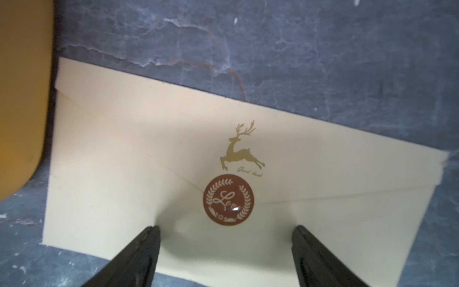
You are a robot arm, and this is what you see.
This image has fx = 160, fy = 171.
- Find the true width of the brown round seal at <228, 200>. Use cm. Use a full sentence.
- The span of the brown round seal at <228, 200> from edge to edge is 3.0 cm.
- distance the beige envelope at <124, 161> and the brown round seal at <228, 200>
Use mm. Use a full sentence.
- The segment joining the beige envelope at <124, 161> and the brown round seal at <228, 200> has a length of 66 mm.
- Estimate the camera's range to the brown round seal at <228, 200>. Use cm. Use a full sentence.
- Seen from the camera, the brown round seal at <228, 200> lies at a depth of 9.6 cm.
